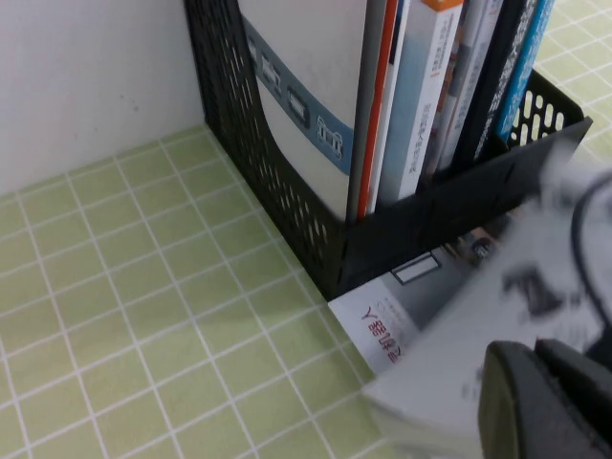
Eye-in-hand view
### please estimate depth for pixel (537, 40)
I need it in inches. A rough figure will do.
Approximately 17 in.

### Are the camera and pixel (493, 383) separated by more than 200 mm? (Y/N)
N

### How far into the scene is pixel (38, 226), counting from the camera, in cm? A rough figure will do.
Estimated at 57 cm.

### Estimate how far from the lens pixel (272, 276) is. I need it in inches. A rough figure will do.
That's 21 in.

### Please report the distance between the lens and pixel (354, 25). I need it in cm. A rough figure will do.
Somewhere near 30 cm.

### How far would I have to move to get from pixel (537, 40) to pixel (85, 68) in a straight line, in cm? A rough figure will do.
The distance is about 39 cm.

